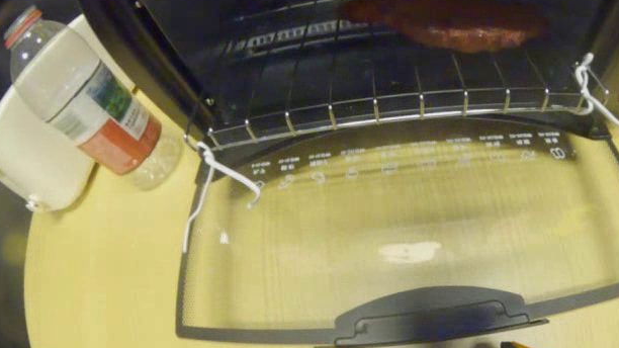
Input: How far is the surface at (431, 139) from where the picture was taken?
(A) 5.2 inches (B) 8.1 inches (C) 3.4 inches (D) 2.2 inches
Output: B
Input: What is the depth value of the surface at (197, 82)?
(A) 16.0 inches (B) 2.0 inches (C) 4.0 inches (D) 8.0 inches
Output: D
Input: What's the distance to the surface at (345, 172) from the camera position?
(A) 16.9 inches (B) 34.2 inches (C) 8.4 inches (D) 68.9 inches
Output: C
Input: Tell me the depth offset from the surface at (533, 184) to the surface at (253, 194).
(A) 1.5 inches (B) 2.4 inches (C) 3.9 inches
Output: B
